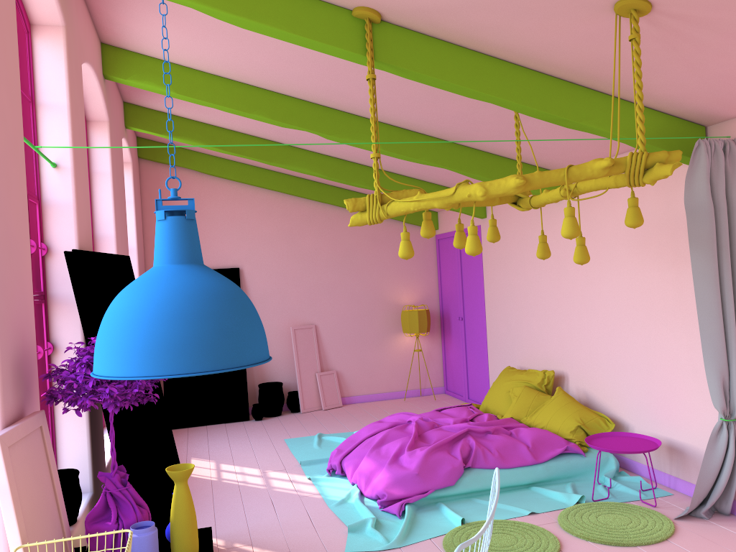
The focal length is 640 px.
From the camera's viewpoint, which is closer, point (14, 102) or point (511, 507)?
point (14, 102)

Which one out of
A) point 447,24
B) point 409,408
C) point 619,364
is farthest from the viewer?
point 409,408

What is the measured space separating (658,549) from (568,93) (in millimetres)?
3189

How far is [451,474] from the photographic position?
5410 mm

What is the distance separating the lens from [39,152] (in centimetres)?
351

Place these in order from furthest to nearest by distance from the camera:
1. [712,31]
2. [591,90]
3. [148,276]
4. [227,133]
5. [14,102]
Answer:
[227,133] > [591,90] > [712,31] > [14,102] > [148,276]

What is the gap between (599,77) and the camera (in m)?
4.37

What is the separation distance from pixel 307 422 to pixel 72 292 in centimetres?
527

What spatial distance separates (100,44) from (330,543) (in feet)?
15.0

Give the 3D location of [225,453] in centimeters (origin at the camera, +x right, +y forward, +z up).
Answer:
(-165, 737, -197)

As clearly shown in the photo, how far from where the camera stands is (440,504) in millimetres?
5275

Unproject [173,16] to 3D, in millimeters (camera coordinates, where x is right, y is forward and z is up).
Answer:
(-1445, 4737, 1986)

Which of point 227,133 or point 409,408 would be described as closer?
point 227,133

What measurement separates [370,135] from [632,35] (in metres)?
3.12

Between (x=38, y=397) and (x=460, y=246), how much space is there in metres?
2.69

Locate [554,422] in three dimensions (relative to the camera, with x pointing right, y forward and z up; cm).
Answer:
(181, 617, -135)

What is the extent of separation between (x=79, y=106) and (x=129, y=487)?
2749 millimetres

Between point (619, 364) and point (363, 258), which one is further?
point (363, 258)

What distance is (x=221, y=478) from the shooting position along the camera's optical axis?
253 inches

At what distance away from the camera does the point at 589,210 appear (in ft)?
20.7

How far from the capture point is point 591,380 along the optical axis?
6446 millimetres

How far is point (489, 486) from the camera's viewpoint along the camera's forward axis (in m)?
5.50

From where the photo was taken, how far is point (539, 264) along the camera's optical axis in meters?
7.30
